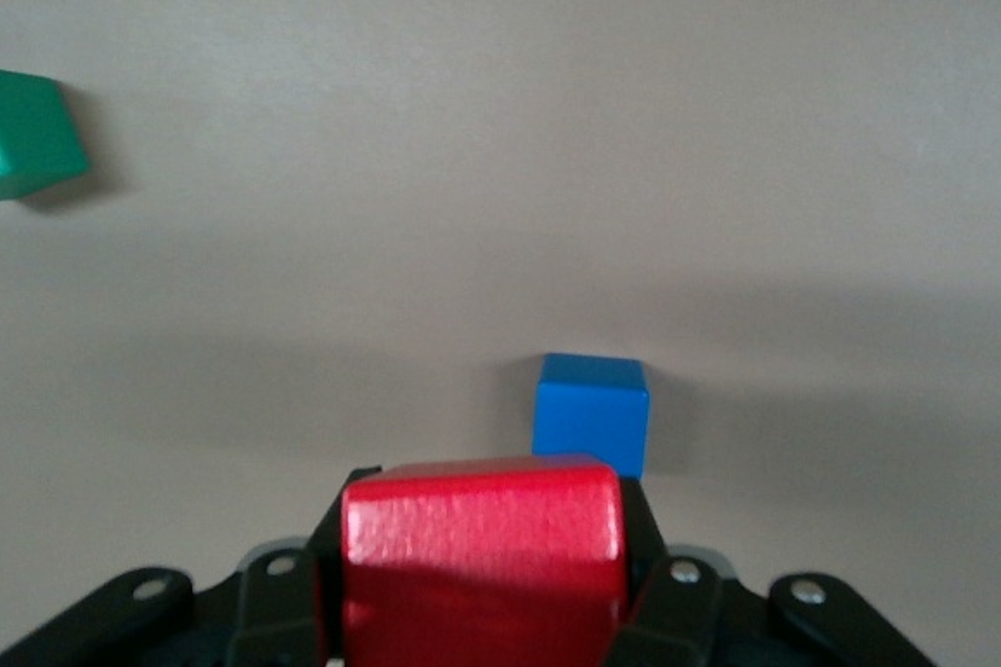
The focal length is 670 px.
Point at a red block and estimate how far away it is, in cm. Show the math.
Location: (485, 567)
Endpoints: (343, 567), (624, 567)
Size in the image = 624 − 343 = 281 px
True size ≈ 5.0 cm
Distance = focal length × true size ÷ size in the image = 670 × 5.0 ÷ 281 = 11.9 cm
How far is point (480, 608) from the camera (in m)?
0.117
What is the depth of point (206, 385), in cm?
35.2
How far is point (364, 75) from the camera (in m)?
0.321
